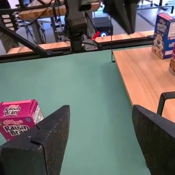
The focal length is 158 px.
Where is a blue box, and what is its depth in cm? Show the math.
Location: (166, 29)
Edge pixels: (162, 58), (170, 15)
Size in pixels = sqrt((170 - 162)^2 + (58 - 15)^2) = 44 px
Physical size ≈ 12.5 cm
Depth = focal length * physical size / size in pixels = 158 * 12.5 / 44 = 44.9 cm
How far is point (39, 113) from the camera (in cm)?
31.0
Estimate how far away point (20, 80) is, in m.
0.57
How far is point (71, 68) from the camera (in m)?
0.60
